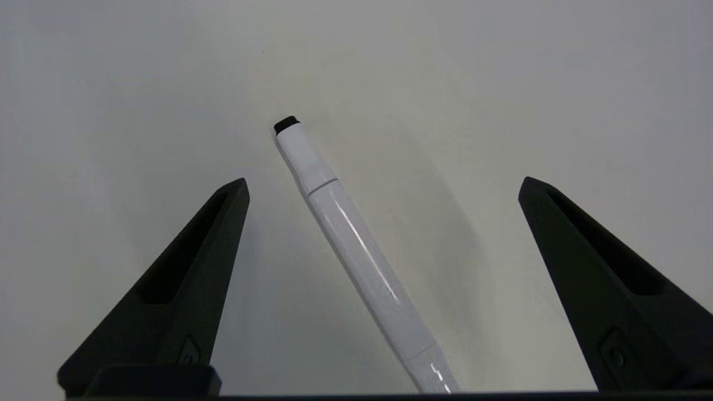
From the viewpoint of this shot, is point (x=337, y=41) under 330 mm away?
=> Yes
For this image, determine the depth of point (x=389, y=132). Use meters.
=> 0.182 m
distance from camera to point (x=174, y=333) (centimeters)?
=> 6.8 cm
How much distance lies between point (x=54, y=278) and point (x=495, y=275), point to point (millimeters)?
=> 200 mm
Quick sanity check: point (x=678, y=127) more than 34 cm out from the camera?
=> No
